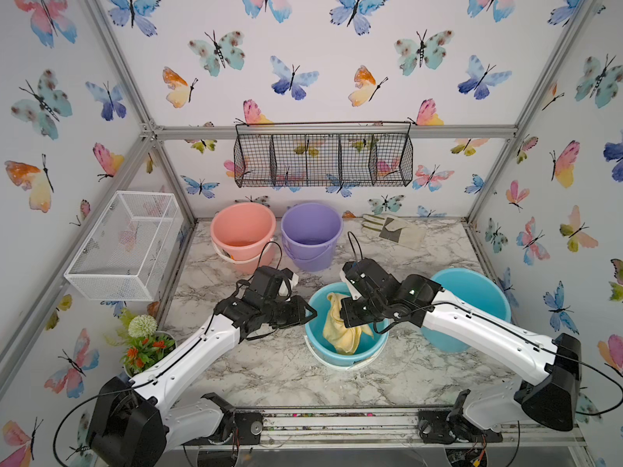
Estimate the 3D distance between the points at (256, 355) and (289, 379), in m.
0.124
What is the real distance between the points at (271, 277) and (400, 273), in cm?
60.2
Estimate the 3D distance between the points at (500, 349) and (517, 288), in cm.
71.3
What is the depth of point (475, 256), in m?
1.126
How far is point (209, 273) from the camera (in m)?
1.066
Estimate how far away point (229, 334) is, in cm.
53.3
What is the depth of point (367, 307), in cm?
61.5
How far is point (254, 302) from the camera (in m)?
0.619
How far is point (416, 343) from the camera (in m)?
0.901
